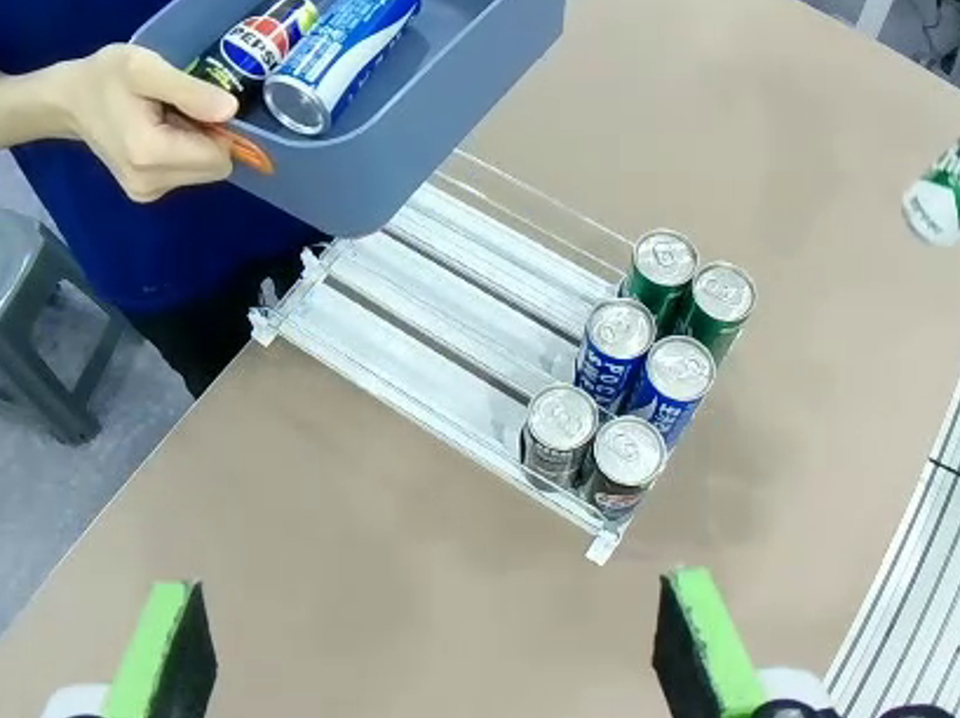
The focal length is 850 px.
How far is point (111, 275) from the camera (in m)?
0.782
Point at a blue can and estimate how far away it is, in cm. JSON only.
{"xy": [679, 369], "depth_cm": 59.5}
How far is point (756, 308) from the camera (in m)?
0.774
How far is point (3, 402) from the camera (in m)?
1.708
